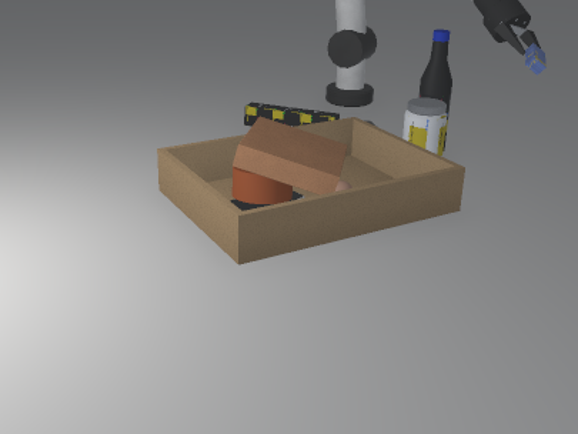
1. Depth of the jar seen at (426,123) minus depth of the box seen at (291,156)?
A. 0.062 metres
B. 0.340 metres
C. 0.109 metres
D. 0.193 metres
D
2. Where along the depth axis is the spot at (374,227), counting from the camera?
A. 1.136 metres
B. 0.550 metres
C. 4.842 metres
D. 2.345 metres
A
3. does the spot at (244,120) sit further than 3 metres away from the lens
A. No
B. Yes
A
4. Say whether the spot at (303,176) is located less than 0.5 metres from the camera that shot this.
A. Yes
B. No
B
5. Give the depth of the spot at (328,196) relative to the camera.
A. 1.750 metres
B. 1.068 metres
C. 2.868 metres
B
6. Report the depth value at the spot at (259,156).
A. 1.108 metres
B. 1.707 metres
A
